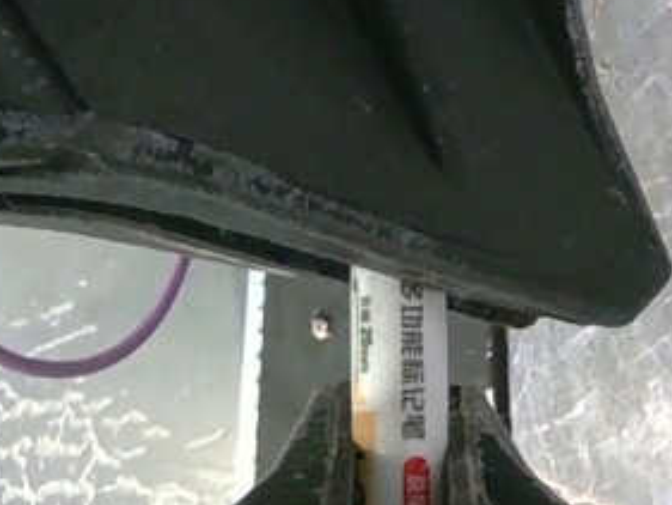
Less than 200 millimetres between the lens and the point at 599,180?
yep
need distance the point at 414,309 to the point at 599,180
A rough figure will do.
27 millimetres
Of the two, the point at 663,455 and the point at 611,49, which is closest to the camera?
the point at 663,455
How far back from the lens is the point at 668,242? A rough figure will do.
319 millimetres
